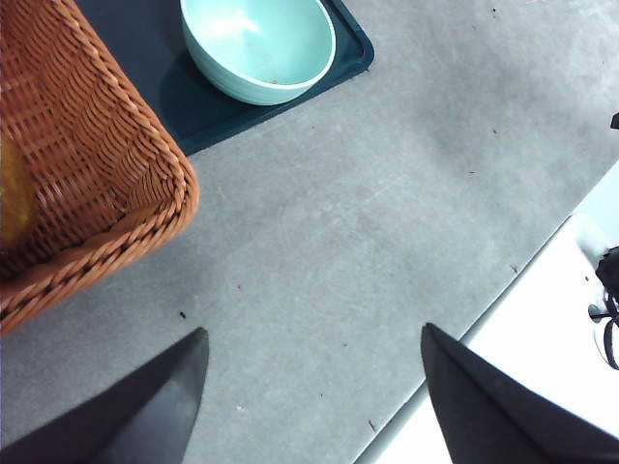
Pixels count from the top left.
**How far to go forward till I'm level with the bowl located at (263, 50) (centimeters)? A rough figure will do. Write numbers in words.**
thirty-two centimetres

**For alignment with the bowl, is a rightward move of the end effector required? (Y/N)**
N

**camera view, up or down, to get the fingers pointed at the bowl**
up

